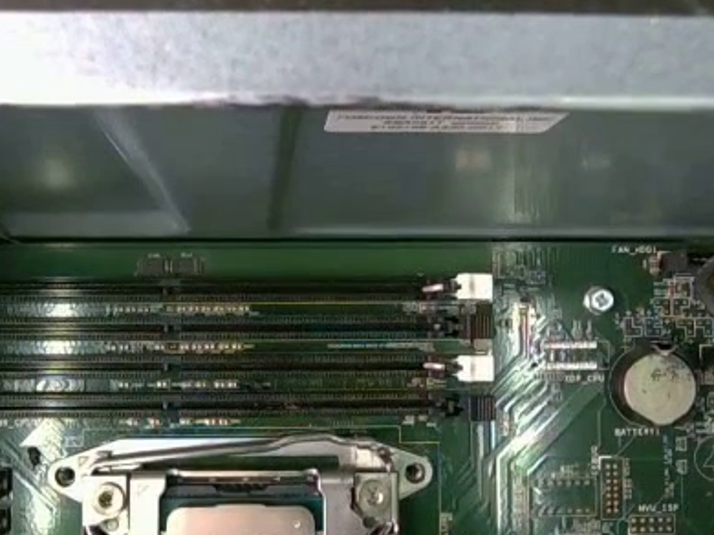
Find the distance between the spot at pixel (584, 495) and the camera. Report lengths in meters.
0.204 m
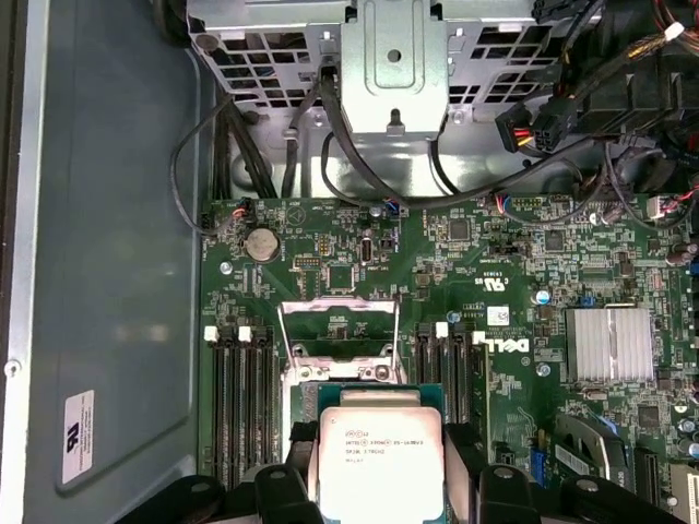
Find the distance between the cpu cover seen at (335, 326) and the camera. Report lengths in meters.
0.267 m
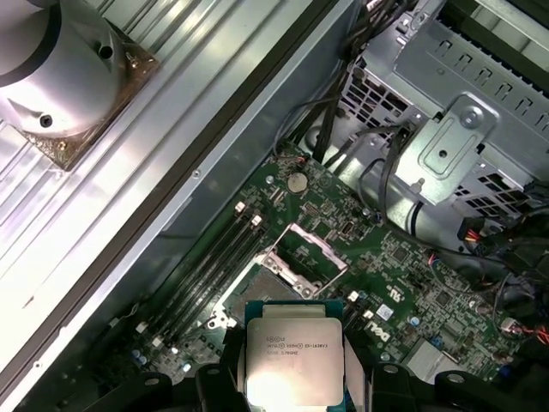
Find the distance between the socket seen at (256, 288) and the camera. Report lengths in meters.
0.330 m
